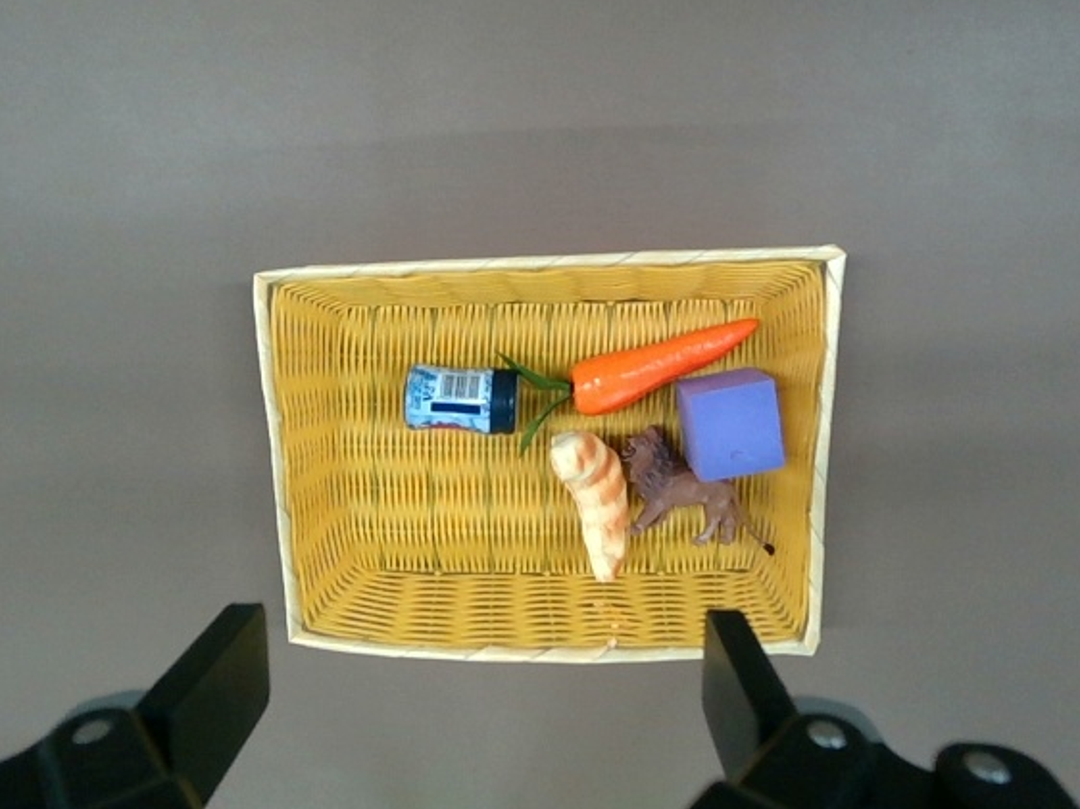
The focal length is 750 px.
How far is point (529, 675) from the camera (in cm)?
60.7
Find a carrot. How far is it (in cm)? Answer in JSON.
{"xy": [662, 366], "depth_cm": 53.2}
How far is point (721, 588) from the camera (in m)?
0.568
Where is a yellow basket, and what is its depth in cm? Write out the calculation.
Location: (289, 467)
Edges: (276, 470), (827, 450)
Size in the image = sqrt((827 - 276)^2 + (470 - 450)^2) = 551 px
Actual size: about 38.1 cm
Depth = focal length * actual size / size in the image = 750 * 38.1 / 551 = 51.9 cm
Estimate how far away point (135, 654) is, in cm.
61.9
